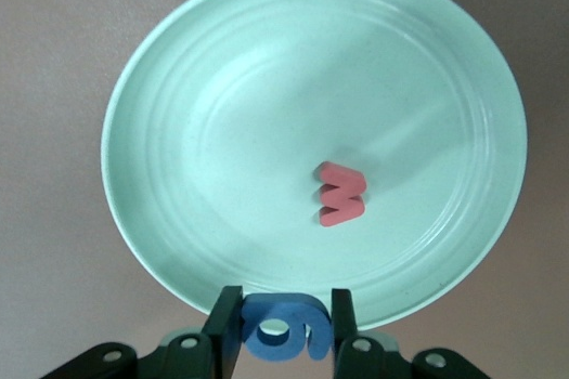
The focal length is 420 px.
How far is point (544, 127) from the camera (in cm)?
22.2
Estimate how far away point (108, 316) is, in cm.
26.8
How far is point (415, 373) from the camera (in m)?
0.108
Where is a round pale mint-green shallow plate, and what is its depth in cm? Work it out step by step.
Location: (298, 65)
Opposite edges: (105, 120), (524, 161)
Apparent size = sqrt((524 - 105)^2 + (161 - 120)^2) = 421 px
Actual size: about 19.2 cm
Depth = focal length * actual size / apparent size = 420 * 19.2 / 421 = 19.2 cm
